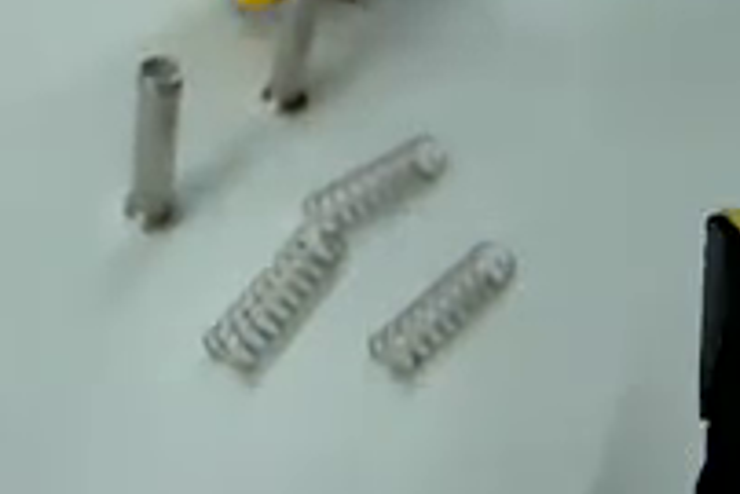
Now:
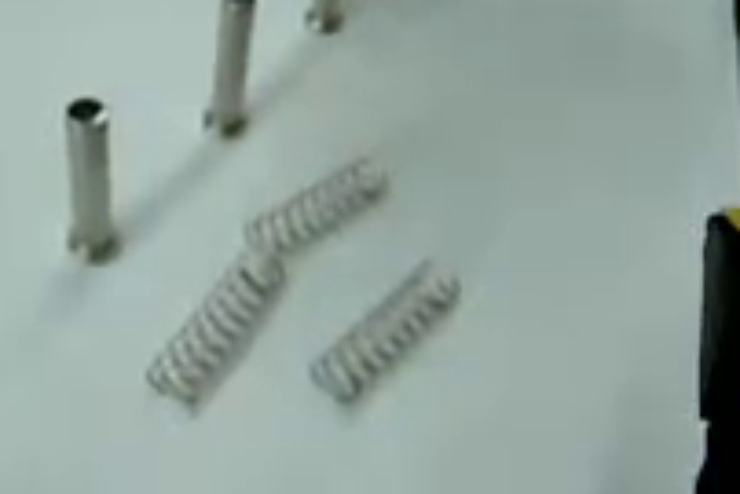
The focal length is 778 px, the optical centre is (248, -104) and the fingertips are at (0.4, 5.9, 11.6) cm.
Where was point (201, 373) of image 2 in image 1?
[259, 341]
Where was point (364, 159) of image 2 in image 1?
[423, 138]
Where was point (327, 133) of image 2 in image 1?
[385, 113]
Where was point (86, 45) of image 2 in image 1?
[141, 19]
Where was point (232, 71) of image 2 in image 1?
[294, 48]
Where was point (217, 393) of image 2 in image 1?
[275, 362]
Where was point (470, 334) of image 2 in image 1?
[521, 315]
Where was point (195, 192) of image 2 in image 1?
[255, 164]
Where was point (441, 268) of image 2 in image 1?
[498, 248]
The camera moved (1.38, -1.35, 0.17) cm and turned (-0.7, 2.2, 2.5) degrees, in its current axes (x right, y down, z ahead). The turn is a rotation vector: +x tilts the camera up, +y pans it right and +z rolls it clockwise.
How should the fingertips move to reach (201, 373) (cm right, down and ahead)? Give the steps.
In image 1: (259, 341)
Lens distortion: too large to triangulate
Depth by eye ≈ 18.6 cm
Right of the camera ≈ -1.3 cm
Down from the camera ≈ 13.2 cm
Offset = (right, down, depth) - fingertips = (-1.3, 13.2, 18.6) - (0.4, 5.9, 11.6) = (-1.7, 7.3, 7.0) cm
Between the fingers? no
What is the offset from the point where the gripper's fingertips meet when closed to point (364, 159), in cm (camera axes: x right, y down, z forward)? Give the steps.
In image 1: (423, 138)
Lens distortion: noticeable, but triangulation still works here
Corrected for the turn = (423, 138) rotated by (0.7, -2.2, -2.5) degrees = (401, 119)
Shift in y = 119 - 159 = -40 px
Pixels from centre = 119 - (-104) = 223 px
Depth = (focal length × move down - pixels from centre × move ahead) / shift = (778 × (-1.35) - 223 × 0.17) / (-40) = (-1050.3 - 37.91) / (-40) = -1088.21 / (-40) = 27.2 cm
Right of the camera ≈ 4.2 cm
Down from the camera ≈ 9.7 cm
Offset = (right, down, depth) - fingertips = (4.2, 9.7, 27.2) - (0.4, 5.9, 11.6) = (3.8, 3.8, 15.6) cm
Between the fingers? no
